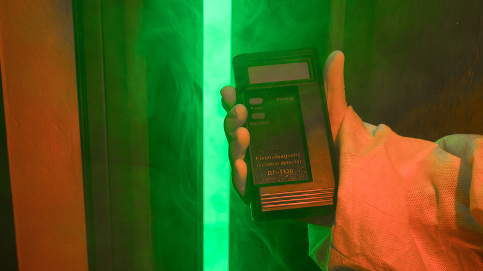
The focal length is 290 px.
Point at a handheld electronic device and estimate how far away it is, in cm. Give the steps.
Pixel: (286, 135)
Edge pixels: (276, 52), (297, 216)
Span in pixels = √((297 - 276)² + (216 - 52)²) = 165 px
Actual span ≈ 12.7 cm
Depth = focal length · actual span / span in pixels = 290 · 12.7 / 165 = 22.3 cm
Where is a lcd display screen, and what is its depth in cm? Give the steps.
Pixel: (278, 72)
Edge pixels: (248, 75), (308, 70)
Span in pixels = √((308 - 248)² + (75 - 70)²) = 60 px
Actual span ≈ 4.7 cm
Depth = focal length · actual span / span in pixels = 290 · 4.7 / 60 = 22.7 cm
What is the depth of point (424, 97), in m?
0.268
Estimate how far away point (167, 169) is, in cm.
25.1
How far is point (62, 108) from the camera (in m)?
0.235
